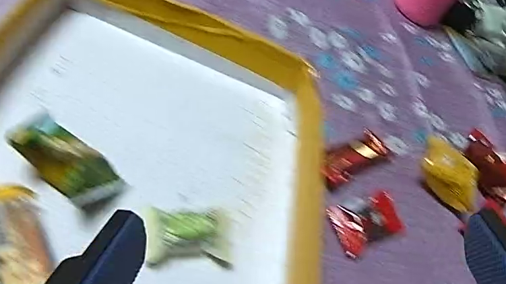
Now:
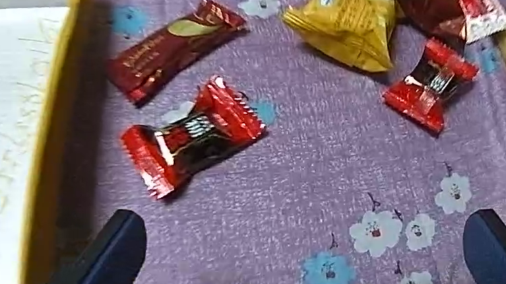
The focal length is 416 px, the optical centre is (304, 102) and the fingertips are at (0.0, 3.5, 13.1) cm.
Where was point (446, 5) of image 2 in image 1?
[500, 176]
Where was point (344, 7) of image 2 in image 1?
[456, 167]
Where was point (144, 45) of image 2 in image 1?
[336, 151]
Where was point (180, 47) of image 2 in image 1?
[357, 160]
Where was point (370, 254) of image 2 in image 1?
out of view
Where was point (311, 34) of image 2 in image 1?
[431, 177]
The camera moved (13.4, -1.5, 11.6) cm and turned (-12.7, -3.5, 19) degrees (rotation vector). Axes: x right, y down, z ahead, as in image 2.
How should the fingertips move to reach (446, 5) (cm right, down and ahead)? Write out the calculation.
In image 1: (500, 176)
Lens distortion: too large to triangulate
Depth ≈ 25.3 cm
Right of the camera ≈ 9.2 cm
Down from the camera ≈ -6.2 cm
From the fingertips = (right, down, depth) - fingertips = (9.2, -6.2, 25.3) - (0.0, 3.5, 13.1) = (9.2, -9.7, 12.2) cm
Between the fingers? no
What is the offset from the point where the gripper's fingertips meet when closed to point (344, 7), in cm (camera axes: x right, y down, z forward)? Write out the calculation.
In image 1: (456, 167)
Lens distortion: too large to triangulate
Depth ≈ 22.6 cm
Right of the camera = (x - centre x) · depth / focal length = (344 - 304) · 22.6 / 416 = 2.2 cm
Down from the camera = (y - centre y) · depth / focal length = (7 - 102) · 22.6 / 416 = -5.2 cm
From the fingertips = (right, down, depth) - fingertips = (2.2, -5.2, 22.6) - (0.0, 3.5, 13.1) = (2.2, -8.7, 9.5) cm
Between the fingers? no
